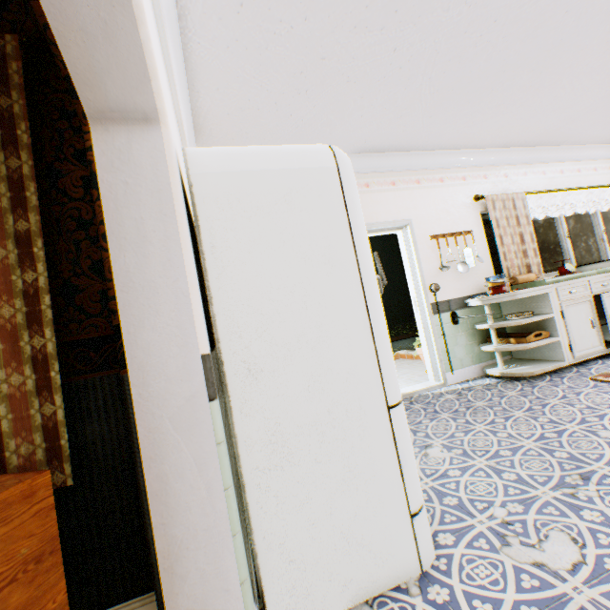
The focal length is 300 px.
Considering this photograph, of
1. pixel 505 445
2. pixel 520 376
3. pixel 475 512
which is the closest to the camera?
pixel 475 512

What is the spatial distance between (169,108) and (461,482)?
2.62 metres

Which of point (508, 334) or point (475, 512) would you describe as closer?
point (475, 512)

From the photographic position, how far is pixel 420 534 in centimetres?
136

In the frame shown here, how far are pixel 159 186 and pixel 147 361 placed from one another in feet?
2.12

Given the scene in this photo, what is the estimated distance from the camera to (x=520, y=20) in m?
2.43

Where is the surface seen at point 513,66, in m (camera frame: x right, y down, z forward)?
(2.00, -2.29, 2.93)

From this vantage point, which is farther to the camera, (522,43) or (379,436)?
(522,43)

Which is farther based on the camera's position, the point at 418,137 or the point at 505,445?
the point at 418,137

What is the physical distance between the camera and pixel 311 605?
1.20m

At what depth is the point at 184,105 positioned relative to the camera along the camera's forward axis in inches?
99.3

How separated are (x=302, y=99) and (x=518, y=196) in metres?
3.72

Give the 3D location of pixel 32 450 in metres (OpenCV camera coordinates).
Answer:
(-1.05, 0.56, 1.17)

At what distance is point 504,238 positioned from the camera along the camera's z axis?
4.48 m

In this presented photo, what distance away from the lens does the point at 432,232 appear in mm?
4289

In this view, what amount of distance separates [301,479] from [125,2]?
172 cm

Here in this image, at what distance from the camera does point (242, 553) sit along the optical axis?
3.59 feet

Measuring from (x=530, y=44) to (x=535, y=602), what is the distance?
3921 mm

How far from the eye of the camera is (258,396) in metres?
1.24

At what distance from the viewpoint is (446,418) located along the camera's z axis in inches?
116

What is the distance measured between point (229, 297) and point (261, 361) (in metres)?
0.29

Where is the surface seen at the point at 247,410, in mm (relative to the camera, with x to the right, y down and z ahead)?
(-230, 421, 1219)

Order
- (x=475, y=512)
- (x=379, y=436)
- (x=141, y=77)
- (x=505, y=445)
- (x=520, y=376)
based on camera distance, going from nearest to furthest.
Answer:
1. (x=141, y=77)
2. (x=379, y=436)
3. (x=475, y=512)
4. (x=505, y=445)
5. (x=520, y=376)
